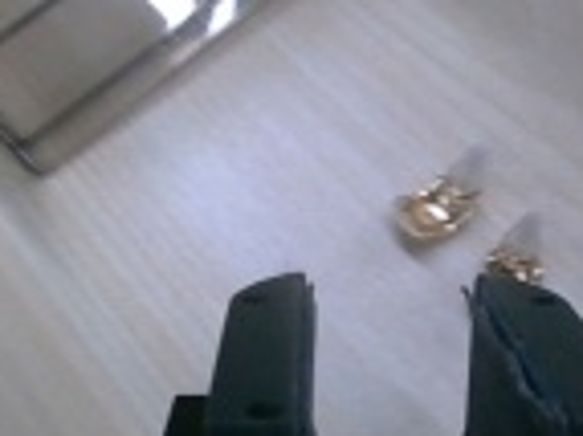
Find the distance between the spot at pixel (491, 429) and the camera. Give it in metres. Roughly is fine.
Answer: 0.09 m.
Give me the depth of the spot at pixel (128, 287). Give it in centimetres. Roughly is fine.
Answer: 15 cm.
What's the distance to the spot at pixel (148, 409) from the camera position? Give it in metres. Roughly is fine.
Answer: 0.14 m.
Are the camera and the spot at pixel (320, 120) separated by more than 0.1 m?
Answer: Yep.
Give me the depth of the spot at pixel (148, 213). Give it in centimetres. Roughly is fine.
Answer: 16 cm.
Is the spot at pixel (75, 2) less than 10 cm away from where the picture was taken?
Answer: Nope.
